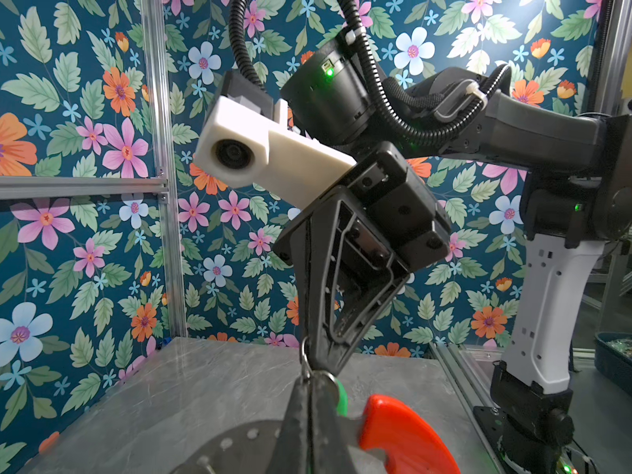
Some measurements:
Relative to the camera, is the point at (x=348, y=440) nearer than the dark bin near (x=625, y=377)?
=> Yes
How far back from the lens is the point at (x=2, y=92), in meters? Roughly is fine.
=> Approx. 0.38 meters
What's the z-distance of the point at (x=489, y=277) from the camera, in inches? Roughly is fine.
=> Approx. 27 inches
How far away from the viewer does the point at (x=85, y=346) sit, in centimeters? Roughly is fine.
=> Approx. 51 centimeters
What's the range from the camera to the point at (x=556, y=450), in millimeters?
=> Approx. 371 millimeters
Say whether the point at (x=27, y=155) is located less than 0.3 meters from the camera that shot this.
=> No
